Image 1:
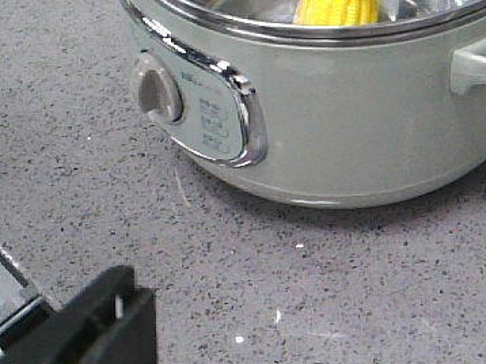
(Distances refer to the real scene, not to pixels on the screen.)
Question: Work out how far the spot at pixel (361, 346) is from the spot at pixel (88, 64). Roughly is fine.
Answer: 12 in.

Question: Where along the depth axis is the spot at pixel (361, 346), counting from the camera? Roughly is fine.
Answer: 13 in.

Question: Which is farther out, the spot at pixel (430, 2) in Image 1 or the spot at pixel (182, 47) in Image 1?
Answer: The spot at pixel (430, 2) in Image 1.

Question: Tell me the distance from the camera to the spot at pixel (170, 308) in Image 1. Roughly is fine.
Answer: 15 in.

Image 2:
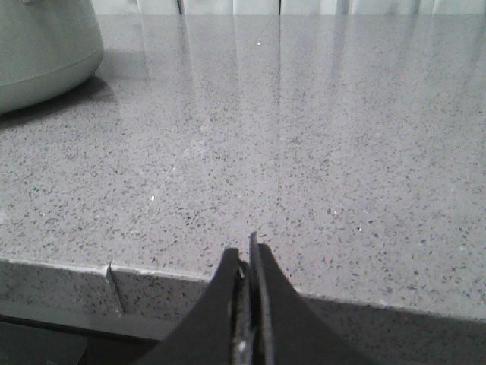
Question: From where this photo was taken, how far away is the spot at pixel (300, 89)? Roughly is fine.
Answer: 16 in.

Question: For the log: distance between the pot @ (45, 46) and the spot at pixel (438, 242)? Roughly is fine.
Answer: 14 in.

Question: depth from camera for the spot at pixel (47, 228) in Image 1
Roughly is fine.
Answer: 16 in.

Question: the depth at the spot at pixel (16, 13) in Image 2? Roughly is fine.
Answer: 12 in.

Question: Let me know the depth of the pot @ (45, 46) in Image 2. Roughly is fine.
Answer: 13 in.

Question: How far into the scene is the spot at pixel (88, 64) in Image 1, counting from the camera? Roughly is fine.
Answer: 20 in.

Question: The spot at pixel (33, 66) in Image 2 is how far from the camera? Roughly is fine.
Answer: 13 in.

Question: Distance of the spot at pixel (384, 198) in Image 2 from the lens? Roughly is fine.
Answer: 9 in.

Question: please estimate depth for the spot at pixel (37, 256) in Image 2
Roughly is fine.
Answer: 8 in.

